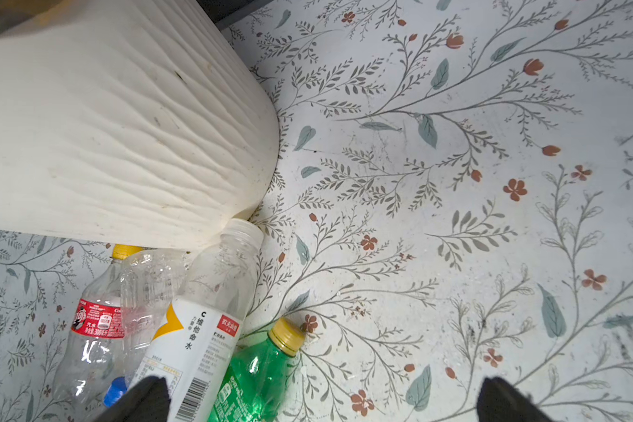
> You're looking through the wrist camera. How would you move to aim straight at the crushed green bottle? Reply in plain English.
Approximately 61 mm to the left and 163 mm down.
> If the hand keeps moving straight where it points, how far until the fingertips are level with the crushed green bottle? Reply in plain English.
Around 105 mm forward.
